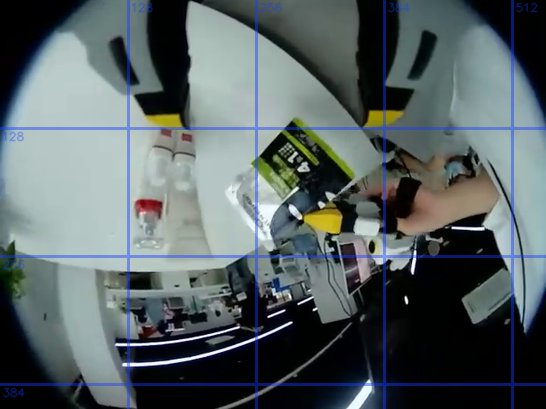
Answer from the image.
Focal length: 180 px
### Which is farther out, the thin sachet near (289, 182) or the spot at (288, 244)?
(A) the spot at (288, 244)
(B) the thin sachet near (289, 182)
A

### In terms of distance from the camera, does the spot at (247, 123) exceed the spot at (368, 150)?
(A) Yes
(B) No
B

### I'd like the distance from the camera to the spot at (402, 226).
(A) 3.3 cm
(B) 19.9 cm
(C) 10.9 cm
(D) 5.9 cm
B

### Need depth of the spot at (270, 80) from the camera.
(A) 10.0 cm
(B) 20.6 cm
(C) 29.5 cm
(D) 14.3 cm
B

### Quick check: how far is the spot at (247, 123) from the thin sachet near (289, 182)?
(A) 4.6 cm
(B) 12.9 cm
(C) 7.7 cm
B

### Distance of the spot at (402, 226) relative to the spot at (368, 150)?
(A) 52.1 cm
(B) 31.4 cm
B

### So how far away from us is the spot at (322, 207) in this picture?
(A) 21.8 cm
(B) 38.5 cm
A

